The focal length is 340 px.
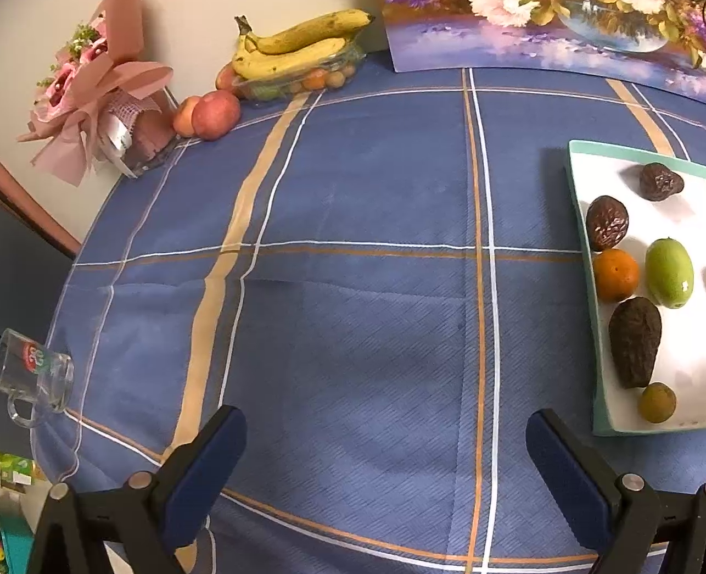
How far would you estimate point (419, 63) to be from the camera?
0.37m

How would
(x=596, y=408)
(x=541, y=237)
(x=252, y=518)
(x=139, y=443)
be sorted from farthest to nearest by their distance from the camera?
(x=139, y=443), (x=541, y=237), (x=252, y=518), (x=596, y=408)

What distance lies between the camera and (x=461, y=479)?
16.8 cm

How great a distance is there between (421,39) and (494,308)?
36.5 cm

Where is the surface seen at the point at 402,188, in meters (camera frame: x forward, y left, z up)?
(0.283, -0.042, 0.087)

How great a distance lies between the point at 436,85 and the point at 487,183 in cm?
18.3

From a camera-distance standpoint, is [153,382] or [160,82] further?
[160,82]

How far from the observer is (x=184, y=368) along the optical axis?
266 mm

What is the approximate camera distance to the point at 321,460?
0.650 feet

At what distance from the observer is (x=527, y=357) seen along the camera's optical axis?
0.19m

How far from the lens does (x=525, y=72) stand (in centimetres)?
32.9

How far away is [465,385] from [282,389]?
12.7cm

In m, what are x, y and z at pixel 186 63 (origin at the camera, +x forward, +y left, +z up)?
(0.474, 0.321, 0.421)

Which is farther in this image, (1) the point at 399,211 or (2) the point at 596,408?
(1) the point at 399,211

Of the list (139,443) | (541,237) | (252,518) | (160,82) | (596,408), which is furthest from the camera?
(160,82)

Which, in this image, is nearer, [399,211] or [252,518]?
[252,518]

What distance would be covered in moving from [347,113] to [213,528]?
0.43 m

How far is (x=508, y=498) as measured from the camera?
0.15m

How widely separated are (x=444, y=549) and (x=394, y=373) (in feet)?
0.39

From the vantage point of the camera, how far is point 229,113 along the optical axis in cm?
42.1

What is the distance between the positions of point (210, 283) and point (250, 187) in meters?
0.12

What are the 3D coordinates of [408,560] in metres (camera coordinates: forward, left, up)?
(0.150, -0.029, -0.163)

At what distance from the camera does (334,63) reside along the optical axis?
1.257 ft
